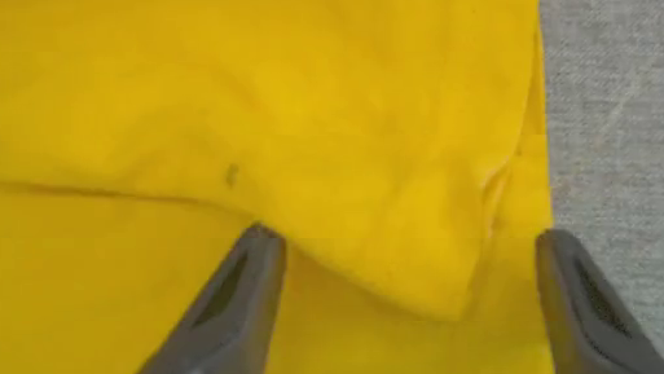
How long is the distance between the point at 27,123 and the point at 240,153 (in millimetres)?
47

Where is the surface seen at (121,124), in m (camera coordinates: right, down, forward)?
(-0.042, -0.013, 0.133)

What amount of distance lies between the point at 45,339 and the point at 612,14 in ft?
0.44

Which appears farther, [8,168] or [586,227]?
[8,168]

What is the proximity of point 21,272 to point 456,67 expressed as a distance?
0.10m

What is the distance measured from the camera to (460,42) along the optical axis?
125 mm

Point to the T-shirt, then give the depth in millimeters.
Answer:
(140, 108), 134 millimeters

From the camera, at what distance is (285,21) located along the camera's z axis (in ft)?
0.44

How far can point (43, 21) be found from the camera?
0.15m

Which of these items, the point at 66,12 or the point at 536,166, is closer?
the point at 536,166

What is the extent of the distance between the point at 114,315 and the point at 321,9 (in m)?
0.07

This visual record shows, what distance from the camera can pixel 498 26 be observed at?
0.410 ft

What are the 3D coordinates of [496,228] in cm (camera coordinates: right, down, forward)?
(3.1, 0.8, 11.8)

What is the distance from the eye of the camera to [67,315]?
0.439 feet

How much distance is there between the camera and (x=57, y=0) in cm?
14.6

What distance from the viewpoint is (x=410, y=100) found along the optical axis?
0.410ft

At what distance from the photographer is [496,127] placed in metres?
0.12
